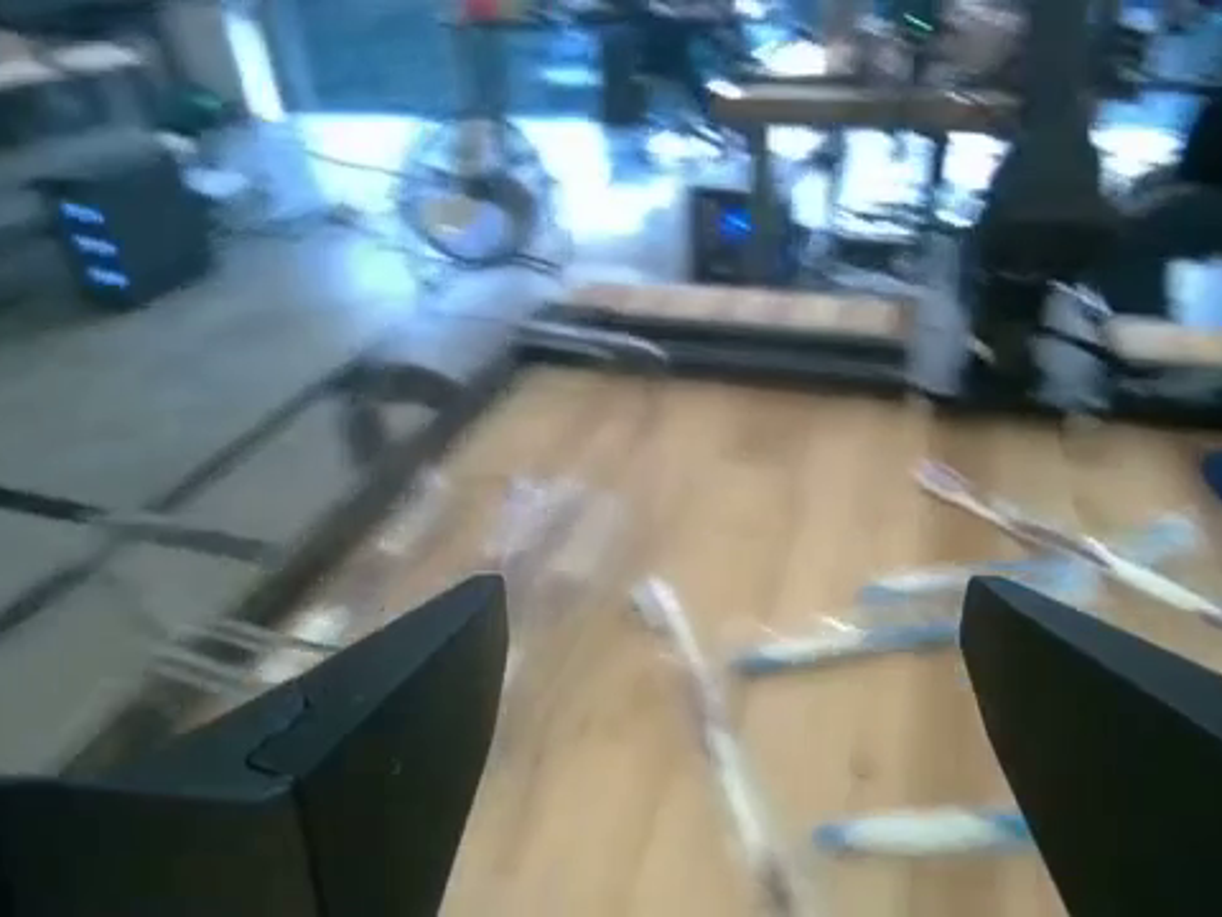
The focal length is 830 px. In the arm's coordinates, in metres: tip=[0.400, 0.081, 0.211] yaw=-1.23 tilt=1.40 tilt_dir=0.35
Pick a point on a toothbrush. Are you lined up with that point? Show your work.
Toothbrush: at (938, 480)
Spot straight below the gripper: below the image
Gap right in the image ≈ 0.144 m
Gap up in the image ≈ 0.359 m
Image right, in the arm's axes = (cos(yaw), sin(yaw)) = (cos(-1.23), sin(-1.23)) = (0.334, -0.942)
Image up, in the arm's axes = (-sin(yaw), cos(yaw)) = (0.942, 0.334)
Move = gap right × image right + gap up × image up = 0.144 × (0.334, -0.942) + 0.359 × (0.942, 0.334) = (0.386, -0.016) m
Target = tip + move = (0.400, 0.081) + (0.386, -0.016) = (0.786, 0.065) m
Length of the move = √(0.386² + (-0.016)²) = 0.386 m
Lined up (within 0.02 m)? 0.386 ≥ 0.02, so no
